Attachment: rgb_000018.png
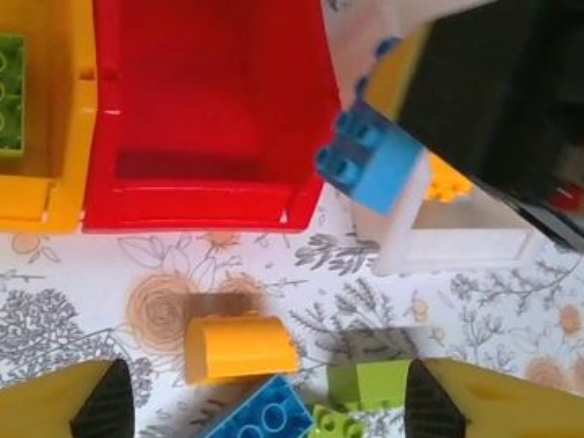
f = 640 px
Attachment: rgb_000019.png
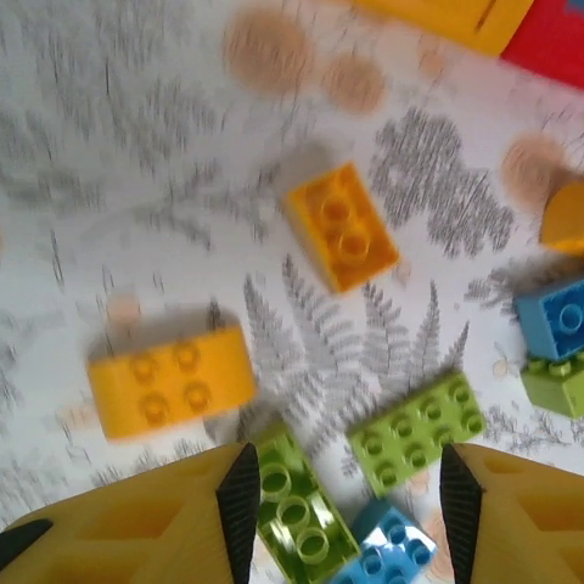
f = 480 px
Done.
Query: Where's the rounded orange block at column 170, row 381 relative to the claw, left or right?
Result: left
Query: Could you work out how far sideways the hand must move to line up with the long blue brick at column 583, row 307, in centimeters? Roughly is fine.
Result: 12 to the right
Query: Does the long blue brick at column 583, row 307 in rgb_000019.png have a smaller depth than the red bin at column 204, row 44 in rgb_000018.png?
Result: yep
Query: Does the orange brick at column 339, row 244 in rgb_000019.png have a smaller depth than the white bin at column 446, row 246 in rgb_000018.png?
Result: yep
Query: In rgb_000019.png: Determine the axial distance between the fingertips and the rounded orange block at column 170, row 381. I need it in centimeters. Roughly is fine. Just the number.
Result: 8
